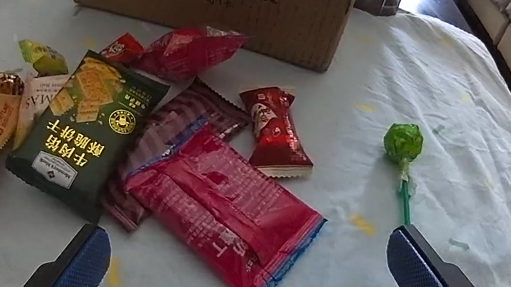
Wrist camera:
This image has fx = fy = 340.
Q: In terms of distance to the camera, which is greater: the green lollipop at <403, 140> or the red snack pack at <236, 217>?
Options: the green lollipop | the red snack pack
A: the green lollipop
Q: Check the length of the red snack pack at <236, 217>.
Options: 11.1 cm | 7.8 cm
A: 7.8 cm
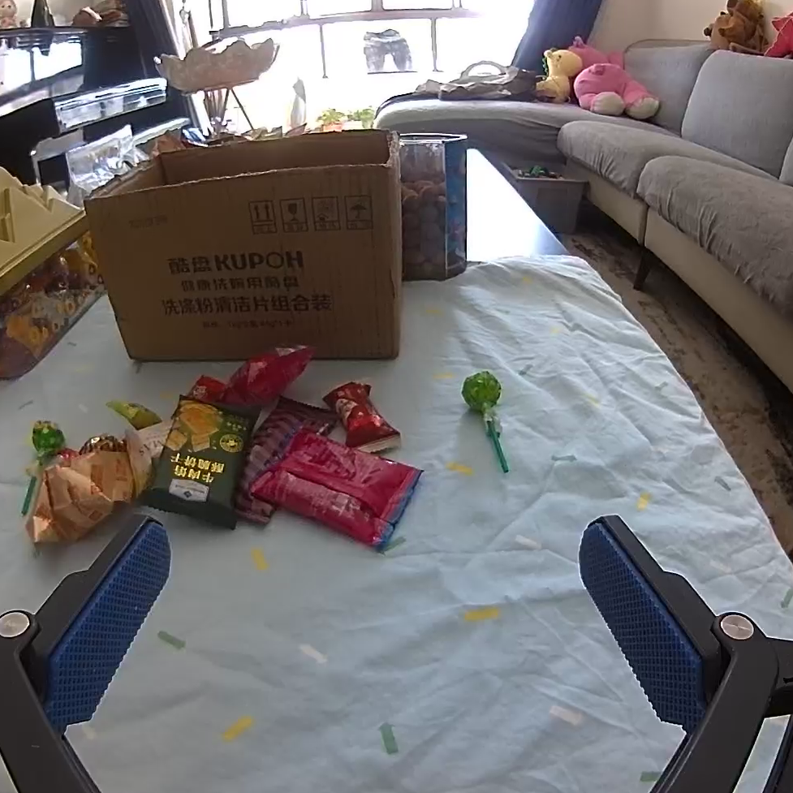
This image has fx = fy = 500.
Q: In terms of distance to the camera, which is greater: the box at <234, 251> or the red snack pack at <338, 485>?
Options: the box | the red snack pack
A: the box
